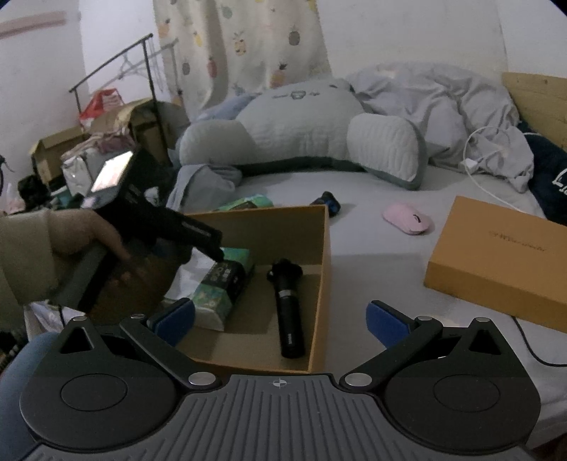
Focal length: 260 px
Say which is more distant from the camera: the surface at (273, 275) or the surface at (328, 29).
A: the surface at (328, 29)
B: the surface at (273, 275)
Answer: A
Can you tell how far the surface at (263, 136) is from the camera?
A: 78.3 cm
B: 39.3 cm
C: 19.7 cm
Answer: A
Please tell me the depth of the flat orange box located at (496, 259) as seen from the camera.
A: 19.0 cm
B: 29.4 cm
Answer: B
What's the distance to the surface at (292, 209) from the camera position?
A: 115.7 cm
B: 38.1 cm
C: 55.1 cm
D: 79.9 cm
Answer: B
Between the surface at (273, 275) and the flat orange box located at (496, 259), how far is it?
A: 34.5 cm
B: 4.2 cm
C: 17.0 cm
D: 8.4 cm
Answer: A
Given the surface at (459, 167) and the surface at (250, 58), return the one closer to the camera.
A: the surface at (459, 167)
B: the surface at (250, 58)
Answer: A
